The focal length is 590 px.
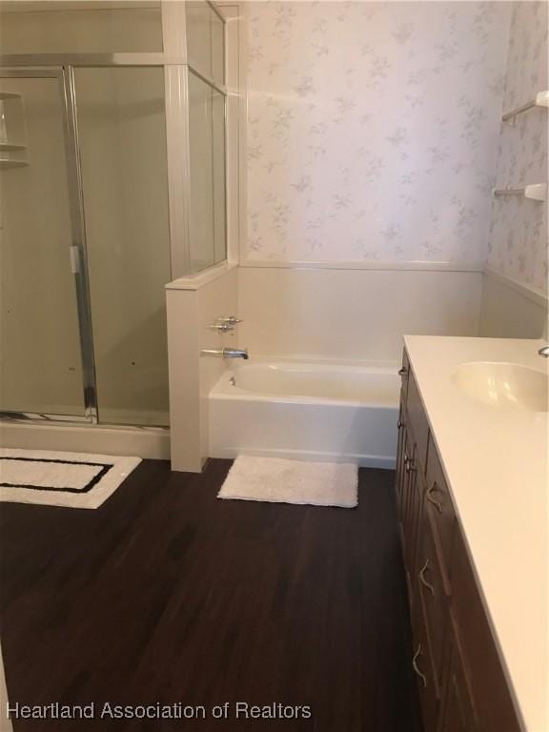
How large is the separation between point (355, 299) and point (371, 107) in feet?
3.57

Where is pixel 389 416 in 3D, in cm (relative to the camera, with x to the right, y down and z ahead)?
(57, 25, 293)

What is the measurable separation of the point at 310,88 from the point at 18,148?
1.71 metres

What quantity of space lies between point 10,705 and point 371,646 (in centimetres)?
103

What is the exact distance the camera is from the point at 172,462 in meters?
2.93

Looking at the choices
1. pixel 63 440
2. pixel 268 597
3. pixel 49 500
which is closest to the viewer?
pixel 268 597

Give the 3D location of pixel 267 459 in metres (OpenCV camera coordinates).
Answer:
(-0.04, 0.48, 3.01)

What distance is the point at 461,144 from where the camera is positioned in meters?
3.26

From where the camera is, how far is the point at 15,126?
338cm

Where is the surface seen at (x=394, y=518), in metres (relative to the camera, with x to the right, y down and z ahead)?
(0.52, 0.66, 2.53)

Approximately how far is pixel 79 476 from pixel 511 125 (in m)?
2.79

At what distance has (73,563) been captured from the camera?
86.3 inches

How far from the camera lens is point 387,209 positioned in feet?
11.2

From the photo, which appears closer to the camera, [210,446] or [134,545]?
[134,545]

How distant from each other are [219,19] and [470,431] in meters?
2.87

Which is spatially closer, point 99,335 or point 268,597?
point 268,597

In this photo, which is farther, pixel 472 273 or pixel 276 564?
pixel 472 273

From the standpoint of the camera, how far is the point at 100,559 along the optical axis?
2.22 m

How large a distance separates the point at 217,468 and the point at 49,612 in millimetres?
1159

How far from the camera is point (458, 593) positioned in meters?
1.05

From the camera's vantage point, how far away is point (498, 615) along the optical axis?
0.78 meters

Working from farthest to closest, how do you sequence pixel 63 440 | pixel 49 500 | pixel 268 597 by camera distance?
pixel 63 440, pixel 49 500, pixel 268 597

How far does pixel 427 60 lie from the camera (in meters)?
3.18
